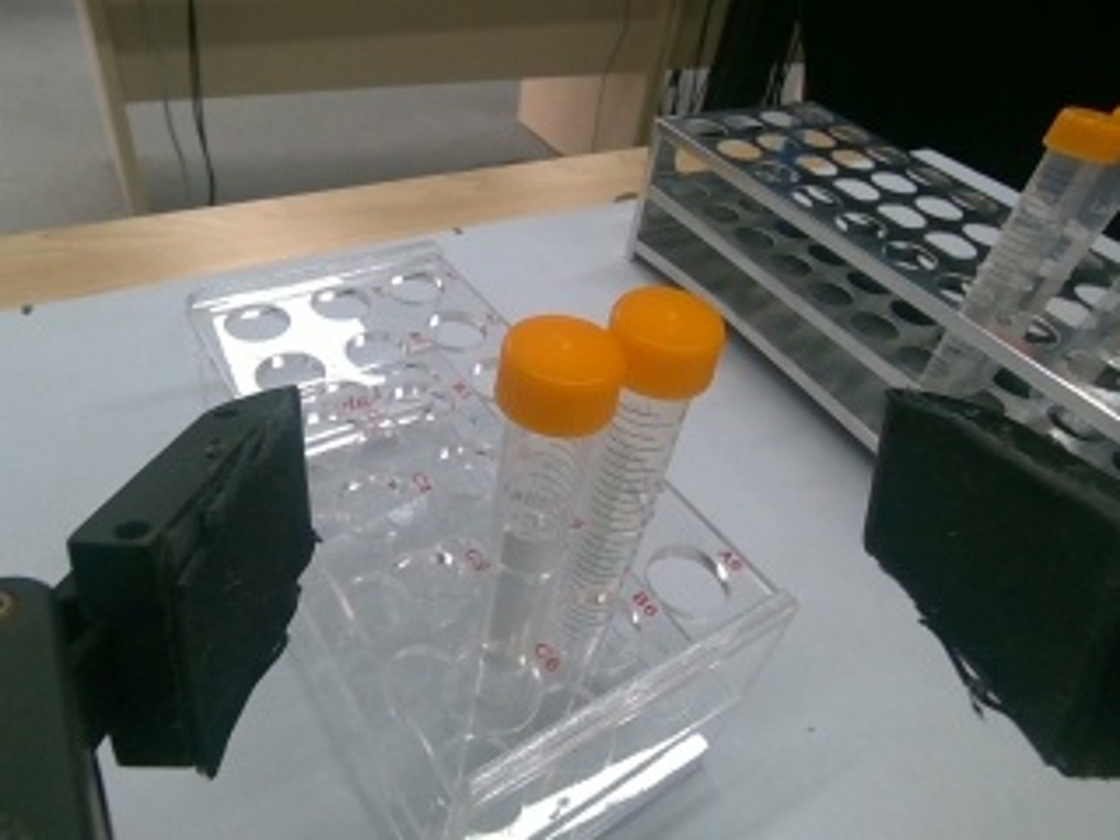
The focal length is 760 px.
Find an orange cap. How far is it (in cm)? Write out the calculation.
Position in the image: (558, 376)
Endpoints: (502, 363), (618, 389)
Size in pixels = √((618 - 502)² + (389 - 363)²) = 119 px
True size ≈ 1.9 cm
Distance = focal length × true size / size in pixels = 760 × 1.9 / 119 = 12.1 cm
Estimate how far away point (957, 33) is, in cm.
112.6
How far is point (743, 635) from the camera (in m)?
0.148
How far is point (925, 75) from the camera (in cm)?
119.1
